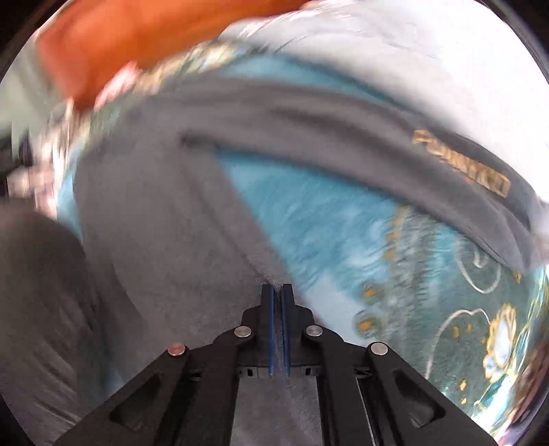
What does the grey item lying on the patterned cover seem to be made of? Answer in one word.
Fabric
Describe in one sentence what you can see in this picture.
Dark gripper fingers reach in from the bottom over a grey piece of cloth spread out on a teal, floral-patterned cover, with a blurry dark grey shape at the left.
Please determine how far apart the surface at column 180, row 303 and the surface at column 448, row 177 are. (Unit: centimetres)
27.4 centimeters
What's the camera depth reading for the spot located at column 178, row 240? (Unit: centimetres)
16.6 centimeters
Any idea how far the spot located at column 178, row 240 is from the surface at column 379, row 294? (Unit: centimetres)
16.2 centimeters
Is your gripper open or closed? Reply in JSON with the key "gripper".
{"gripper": "closed"}
